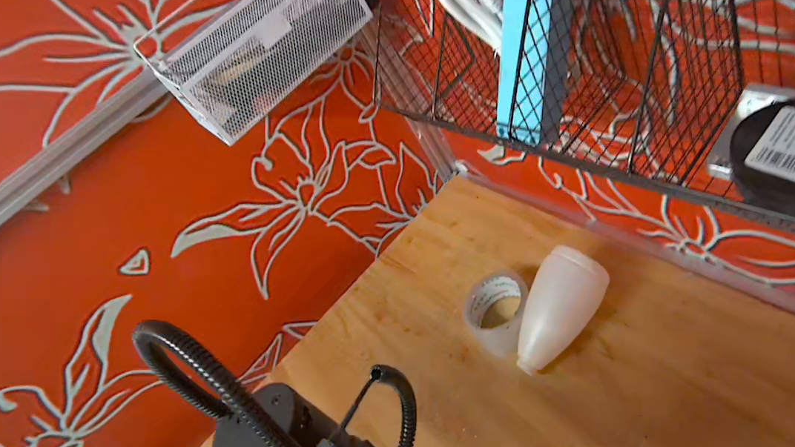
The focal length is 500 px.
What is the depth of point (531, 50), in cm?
38.4
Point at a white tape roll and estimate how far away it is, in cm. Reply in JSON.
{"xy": [503, 285], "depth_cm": 68.1}
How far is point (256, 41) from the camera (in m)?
0.584
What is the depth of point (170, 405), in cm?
79.4
